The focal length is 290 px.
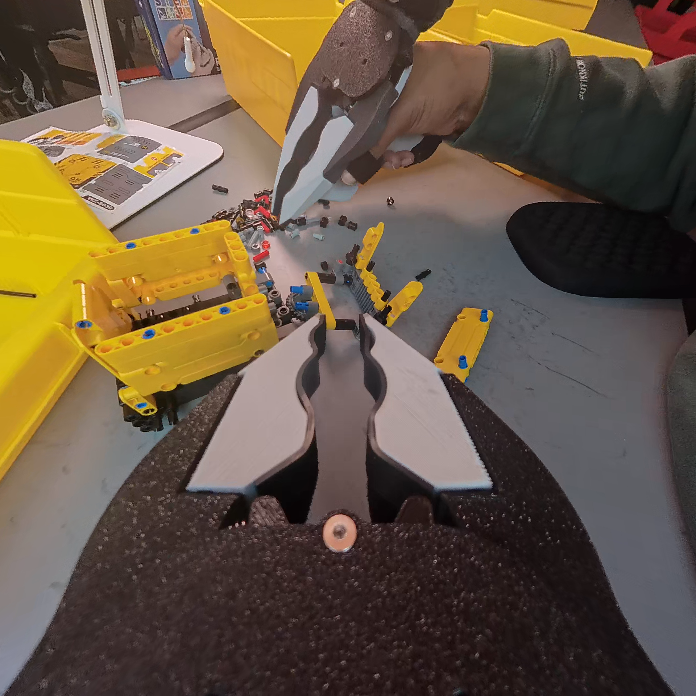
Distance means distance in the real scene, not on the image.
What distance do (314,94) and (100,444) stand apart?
0.942 ft

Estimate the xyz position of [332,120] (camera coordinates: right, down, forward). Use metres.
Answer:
(-0.012, -0.172, 0.221)

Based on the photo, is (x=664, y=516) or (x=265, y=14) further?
(x=265, y=14)

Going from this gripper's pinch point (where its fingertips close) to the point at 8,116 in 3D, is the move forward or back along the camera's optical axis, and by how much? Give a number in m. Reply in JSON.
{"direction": "forward", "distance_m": 1.558}

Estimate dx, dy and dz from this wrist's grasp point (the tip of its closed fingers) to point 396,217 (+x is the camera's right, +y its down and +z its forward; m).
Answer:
(0.052, -0.125, 0.159)

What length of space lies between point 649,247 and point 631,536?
0.261 metres

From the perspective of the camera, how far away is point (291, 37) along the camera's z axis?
44.9cm

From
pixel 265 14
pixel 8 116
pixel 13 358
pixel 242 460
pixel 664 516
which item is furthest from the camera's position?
pixel 8 116

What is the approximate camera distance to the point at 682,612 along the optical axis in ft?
0.470

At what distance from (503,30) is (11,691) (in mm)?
751

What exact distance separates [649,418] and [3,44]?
254.9cm

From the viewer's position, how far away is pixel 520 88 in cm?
22.4

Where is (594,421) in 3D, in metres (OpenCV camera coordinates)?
(0.166, 0.050, 0.197)

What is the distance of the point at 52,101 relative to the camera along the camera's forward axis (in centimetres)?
169.4

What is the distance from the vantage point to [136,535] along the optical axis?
2.17 inches

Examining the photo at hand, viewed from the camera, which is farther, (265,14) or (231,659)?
(265,14)

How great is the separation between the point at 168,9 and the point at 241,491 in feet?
2.196

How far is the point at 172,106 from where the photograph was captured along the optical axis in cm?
42.2

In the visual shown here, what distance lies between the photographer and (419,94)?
218 millimetres

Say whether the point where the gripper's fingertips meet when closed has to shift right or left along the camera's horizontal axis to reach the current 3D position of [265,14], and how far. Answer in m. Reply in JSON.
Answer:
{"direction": "left", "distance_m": 0.118}

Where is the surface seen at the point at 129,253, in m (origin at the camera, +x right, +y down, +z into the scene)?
(-0.114, -0.049, 0.152)

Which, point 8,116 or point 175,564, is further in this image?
point 8,116

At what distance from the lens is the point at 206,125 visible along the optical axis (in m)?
0.397

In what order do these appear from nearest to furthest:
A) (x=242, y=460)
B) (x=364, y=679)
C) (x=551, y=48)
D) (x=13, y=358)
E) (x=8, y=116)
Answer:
1. (x=364, y=679)
2. (x=242, y=460)
3. (x=13, y=358)
4. (x=551, y=48)
5. (x=8, y=116)

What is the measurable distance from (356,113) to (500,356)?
20.6 centimetres

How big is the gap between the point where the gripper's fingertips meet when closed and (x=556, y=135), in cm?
26.1

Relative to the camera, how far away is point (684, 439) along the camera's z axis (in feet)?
0.635
